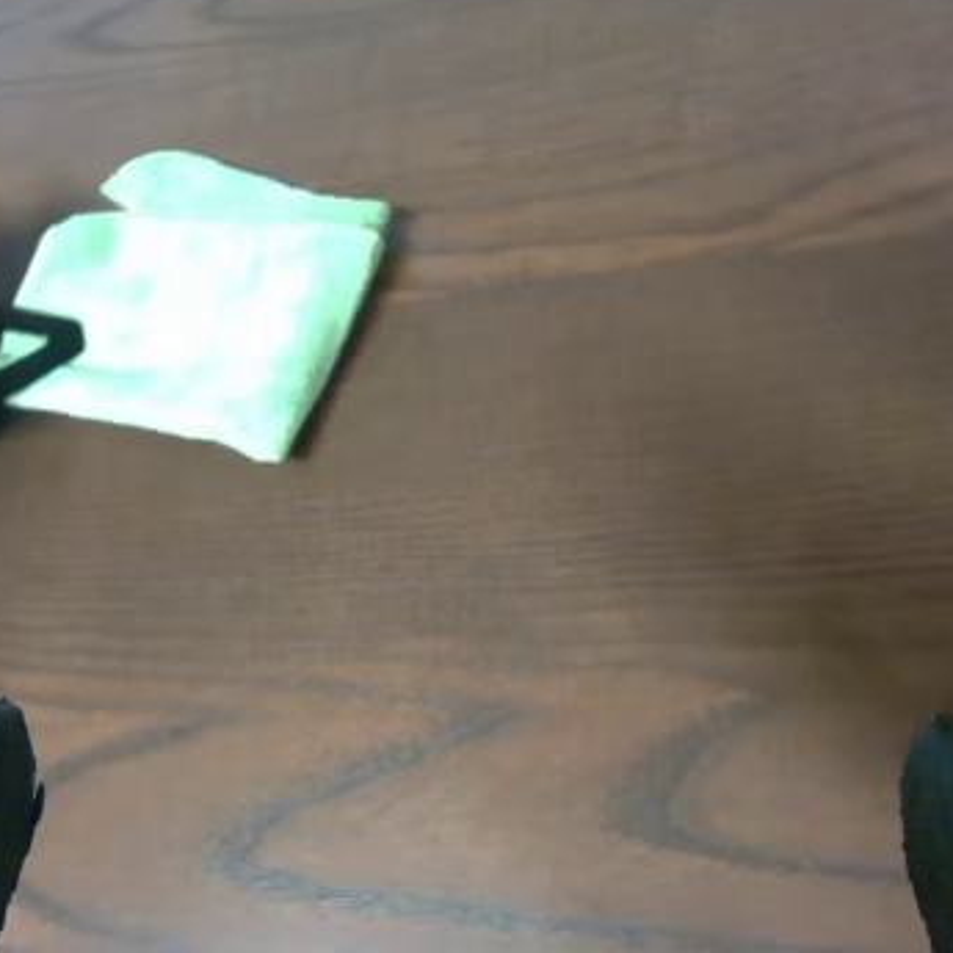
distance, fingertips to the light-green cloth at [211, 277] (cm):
35.2
